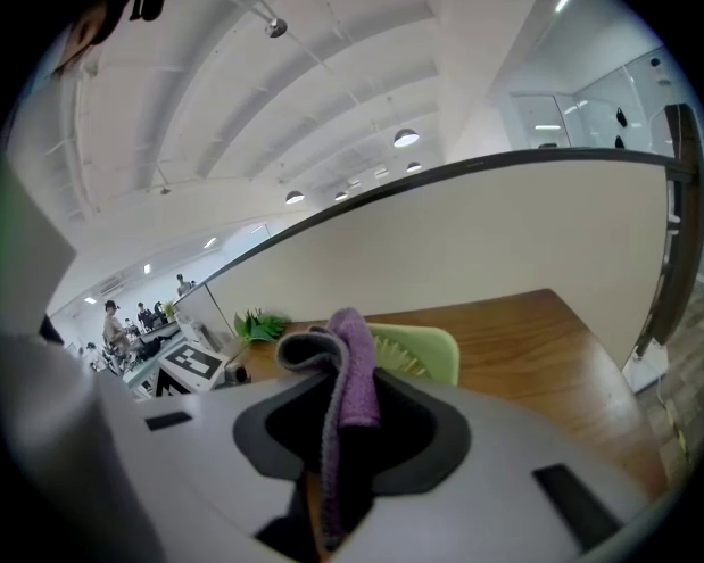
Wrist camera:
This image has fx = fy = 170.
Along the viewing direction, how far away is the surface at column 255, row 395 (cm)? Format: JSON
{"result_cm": 6.3}
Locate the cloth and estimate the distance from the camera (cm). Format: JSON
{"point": [350, 379], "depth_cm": 9.2}
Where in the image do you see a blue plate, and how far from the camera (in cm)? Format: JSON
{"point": null, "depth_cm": null}
